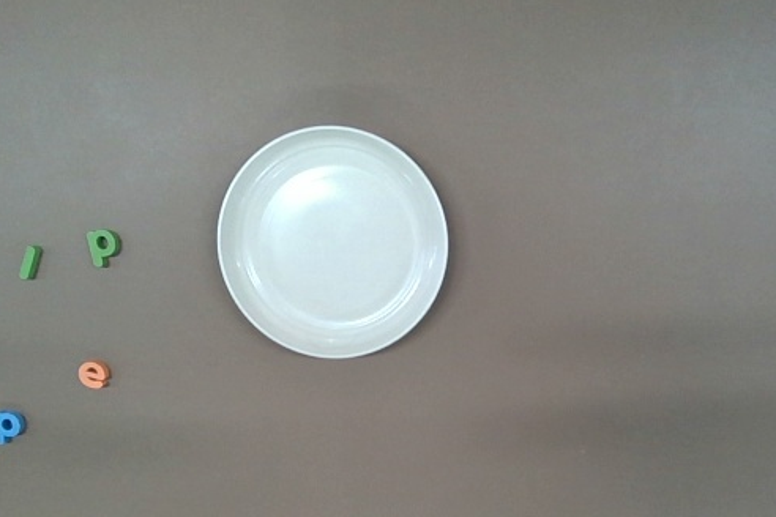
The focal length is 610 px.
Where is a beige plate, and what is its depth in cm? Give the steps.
Pixel: (333, 241)
Endpoints: (216, 243), (448, 243)
Apparent span = 448 - 216 = 232 px
Physical span ≈ 20.1 cm
Distance from the camera = focal length * physical span / apparent span = 610 * 20.1 / 232 = 52.8 cm
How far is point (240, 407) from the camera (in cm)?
58.7
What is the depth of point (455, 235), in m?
0.546
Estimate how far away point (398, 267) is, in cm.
54.7
